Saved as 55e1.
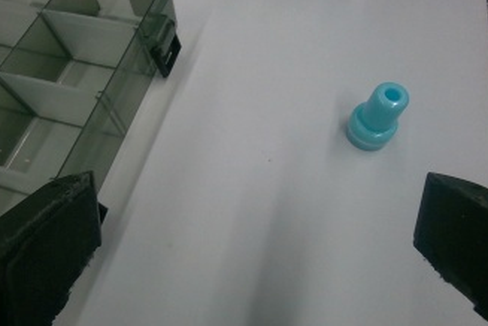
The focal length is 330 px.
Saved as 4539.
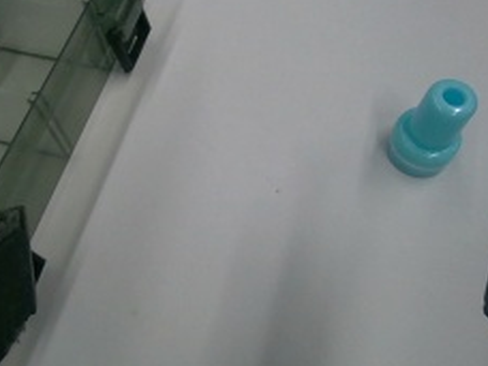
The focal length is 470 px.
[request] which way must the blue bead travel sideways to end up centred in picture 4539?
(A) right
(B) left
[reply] (B) left
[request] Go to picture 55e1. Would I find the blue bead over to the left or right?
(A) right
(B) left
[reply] (A) right
